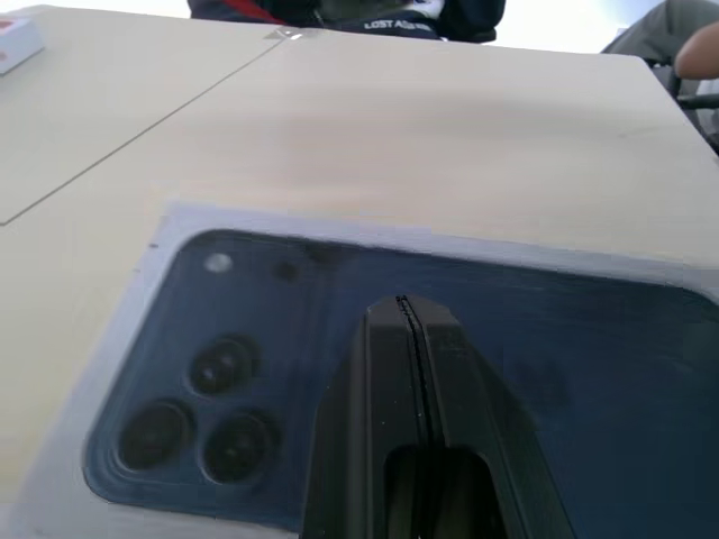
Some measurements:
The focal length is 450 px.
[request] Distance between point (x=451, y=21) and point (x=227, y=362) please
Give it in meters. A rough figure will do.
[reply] roughly 0.89 m
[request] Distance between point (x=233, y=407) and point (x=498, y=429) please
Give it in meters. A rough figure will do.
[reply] roughly 0.07 m
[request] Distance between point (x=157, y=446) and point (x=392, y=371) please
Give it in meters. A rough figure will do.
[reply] roughly 0.07 m
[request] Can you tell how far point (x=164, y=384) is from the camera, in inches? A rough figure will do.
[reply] roughly 4 in
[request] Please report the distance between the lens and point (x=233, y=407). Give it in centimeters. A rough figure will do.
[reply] roughly 11 cm
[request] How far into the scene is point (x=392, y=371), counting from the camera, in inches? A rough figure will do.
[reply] roughly 3 in
